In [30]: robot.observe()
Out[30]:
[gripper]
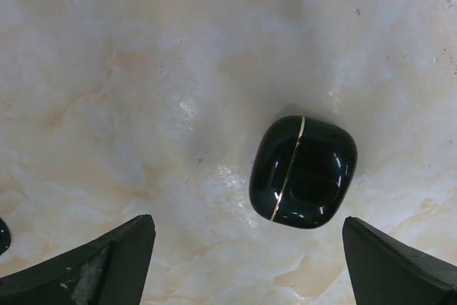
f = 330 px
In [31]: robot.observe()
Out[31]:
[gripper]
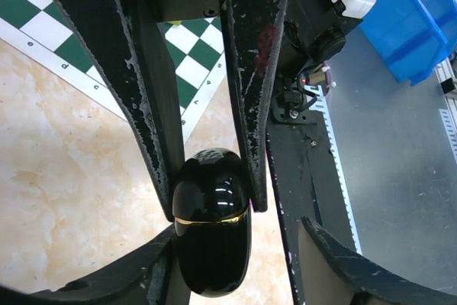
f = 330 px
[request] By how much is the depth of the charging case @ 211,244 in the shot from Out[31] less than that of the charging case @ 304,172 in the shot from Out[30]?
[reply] 1.9 inches
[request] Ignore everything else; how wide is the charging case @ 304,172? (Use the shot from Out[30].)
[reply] About 1.7 inches
